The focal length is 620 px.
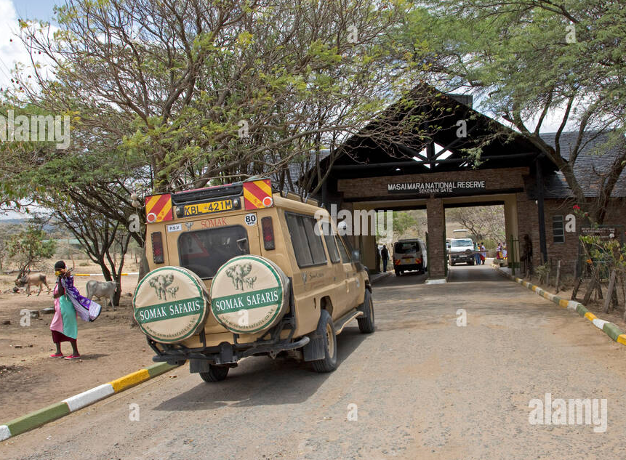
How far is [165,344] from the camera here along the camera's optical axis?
24.3 ft

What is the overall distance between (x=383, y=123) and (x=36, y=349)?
10941mm

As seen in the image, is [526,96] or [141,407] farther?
[526,96]

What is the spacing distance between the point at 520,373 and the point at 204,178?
836cm

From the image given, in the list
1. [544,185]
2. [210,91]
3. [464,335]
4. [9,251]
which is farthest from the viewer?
[9,251]

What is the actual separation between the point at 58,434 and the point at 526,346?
6.55 m

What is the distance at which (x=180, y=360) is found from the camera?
298 inches

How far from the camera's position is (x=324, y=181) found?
25.1 metres

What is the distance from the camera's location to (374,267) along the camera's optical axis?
35811 mm

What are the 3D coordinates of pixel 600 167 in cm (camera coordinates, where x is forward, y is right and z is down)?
(2817, 1327, -289)

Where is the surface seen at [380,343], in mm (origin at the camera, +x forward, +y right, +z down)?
(10434, 1148, 1923)

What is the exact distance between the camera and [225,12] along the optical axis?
42.9 ft

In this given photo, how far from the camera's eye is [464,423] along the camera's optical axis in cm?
553

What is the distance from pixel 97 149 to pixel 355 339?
9275 millimetres

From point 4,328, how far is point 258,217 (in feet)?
38.1

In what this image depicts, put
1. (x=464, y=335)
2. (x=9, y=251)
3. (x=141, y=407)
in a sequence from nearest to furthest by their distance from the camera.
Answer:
(x=141, y=407)
(x=464, y=335)
(x=9, y=251)

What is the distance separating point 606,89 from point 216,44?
8246mm

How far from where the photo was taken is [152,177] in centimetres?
1607

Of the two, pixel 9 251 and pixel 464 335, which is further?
pixel 9 251

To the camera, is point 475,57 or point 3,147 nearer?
point 3,147

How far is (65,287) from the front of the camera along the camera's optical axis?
34.1 feet

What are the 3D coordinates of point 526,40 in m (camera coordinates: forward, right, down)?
(13.91, 4.80, -4.25)

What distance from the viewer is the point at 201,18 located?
519 inches
